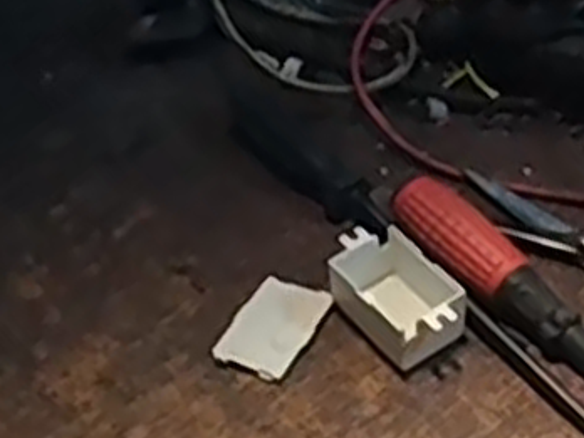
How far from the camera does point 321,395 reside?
0.373m

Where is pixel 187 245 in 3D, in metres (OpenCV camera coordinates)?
(-0.038, 0.010, 0.429)

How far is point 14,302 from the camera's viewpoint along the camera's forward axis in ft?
1.365

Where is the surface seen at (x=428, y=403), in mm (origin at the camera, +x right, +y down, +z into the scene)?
(44, 59, 367)

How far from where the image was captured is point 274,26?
1.722 feet

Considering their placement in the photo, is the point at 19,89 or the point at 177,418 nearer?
the point at 177,418

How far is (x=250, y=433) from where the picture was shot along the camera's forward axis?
365 millimetres

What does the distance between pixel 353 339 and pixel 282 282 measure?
0.034m

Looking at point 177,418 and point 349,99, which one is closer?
point 177,418

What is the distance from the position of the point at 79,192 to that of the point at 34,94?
0.070m

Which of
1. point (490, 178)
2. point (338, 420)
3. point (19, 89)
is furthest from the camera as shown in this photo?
point (19, 89)

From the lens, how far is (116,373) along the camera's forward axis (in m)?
0.388

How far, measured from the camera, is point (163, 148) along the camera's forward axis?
0.473m

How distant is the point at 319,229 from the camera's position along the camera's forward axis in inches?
16.89

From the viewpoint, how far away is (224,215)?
0.441m

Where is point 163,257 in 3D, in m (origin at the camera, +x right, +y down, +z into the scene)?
(-0.046, 0.014, 0.426)

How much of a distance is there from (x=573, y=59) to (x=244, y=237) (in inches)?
5.73

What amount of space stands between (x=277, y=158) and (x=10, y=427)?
0.457 feet

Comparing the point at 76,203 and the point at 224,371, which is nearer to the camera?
the point at 224,371

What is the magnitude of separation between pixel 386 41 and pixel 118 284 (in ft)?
0.559

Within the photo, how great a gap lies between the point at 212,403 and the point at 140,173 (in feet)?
0.401

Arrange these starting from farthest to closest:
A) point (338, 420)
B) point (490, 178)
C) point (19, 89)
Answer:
point (19, 89), point (490, 178), point (338, 420)

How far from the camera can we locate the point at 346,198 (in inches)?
16.67
